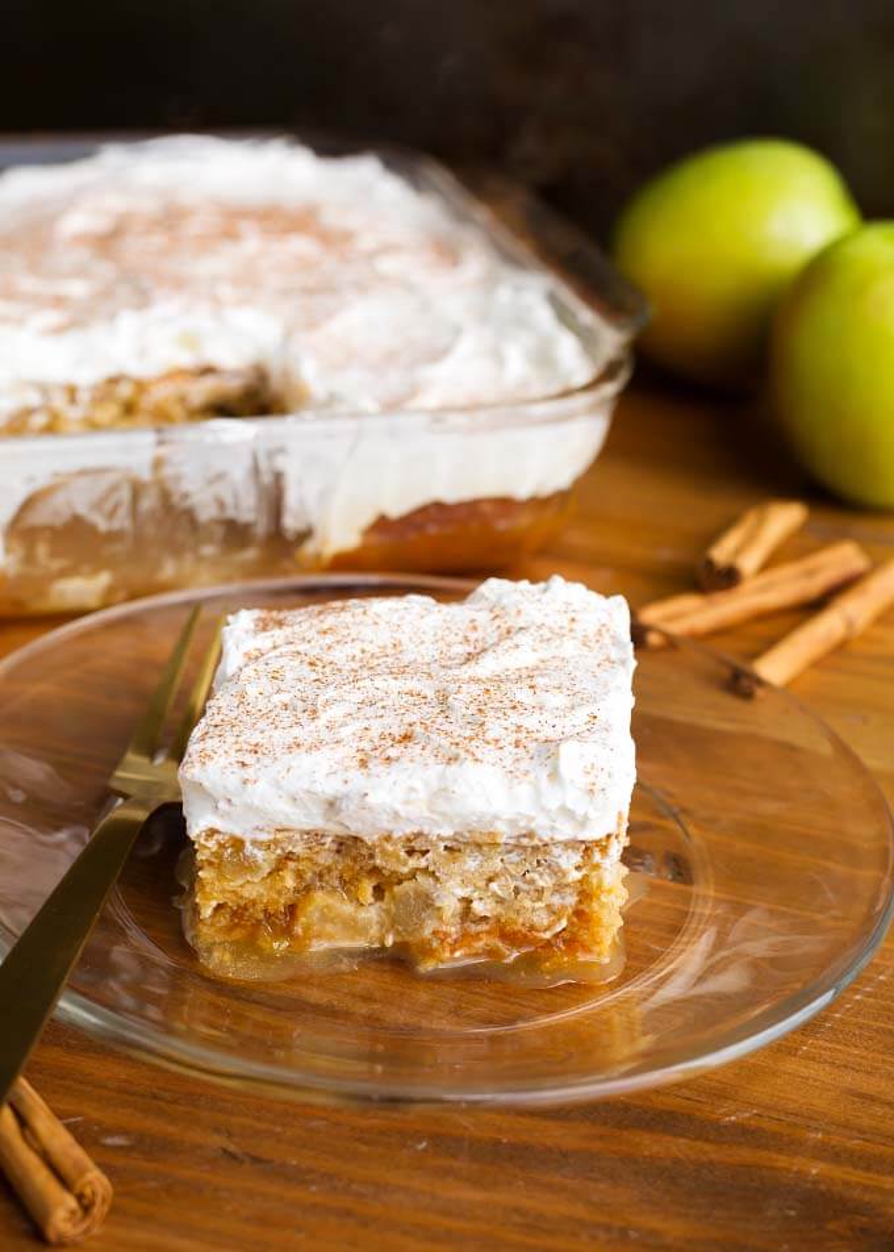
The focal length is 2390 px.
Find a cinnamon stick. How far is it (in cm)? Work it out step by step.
Location: (755, 595)
Opposite edges: (639, 631), (868, 558)
Size in pixels = sqrt((868 - 639)^2 + (631 - 558)^2) = 240 px
Actual size: about 5.7 cm
Distance from the camera = focal length * actual size / size in pixels = 2390 * 5.7 / 240 = 56.8 cm
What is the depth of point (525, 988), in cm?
42.4
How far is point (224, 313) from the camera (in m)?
0.587
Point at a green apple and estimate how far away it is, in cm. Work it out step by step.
Location: (727, 250)
Opposite edges: (656, 361), (798, 145)
Size in pixels = sqrt((798 - 656)^2 + (361 - 145)^2) = 258 px
Actual size: about 7.2 cm
Distance from the camera = focal length * actual size / size in pixels = 2390 * 7.2 / 258 = 66.7 cm
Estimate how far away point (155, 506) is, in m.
0.529
